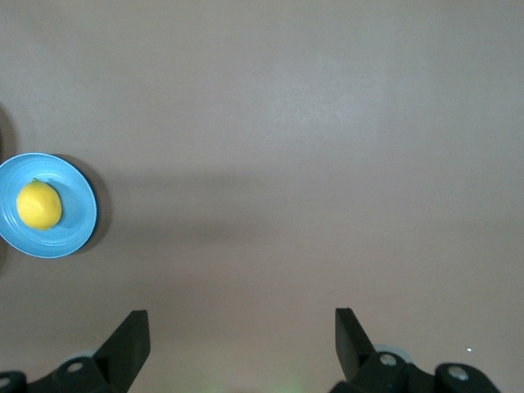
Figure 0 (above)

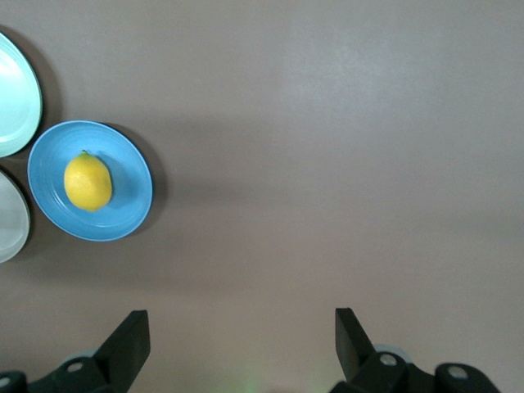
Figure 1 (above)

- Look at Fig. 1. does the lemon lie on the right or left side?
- Left
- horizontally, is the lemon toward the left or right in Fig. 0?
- Left
